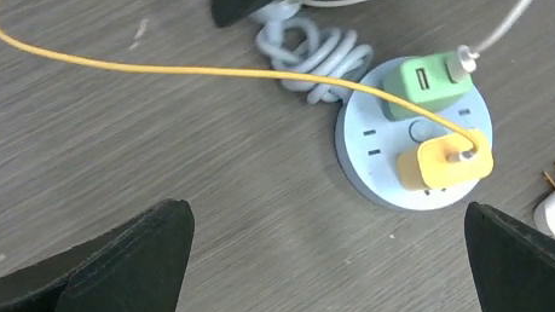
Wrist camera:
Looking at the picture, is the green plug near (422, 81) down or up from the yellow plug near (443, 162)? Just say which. Up.
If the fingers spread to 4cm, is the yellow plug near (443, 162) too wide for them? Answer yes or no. No.
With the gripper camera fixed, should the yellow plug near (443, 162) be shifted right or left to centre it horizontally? Left.
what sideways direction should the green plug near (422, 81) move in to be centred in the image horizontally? Left.
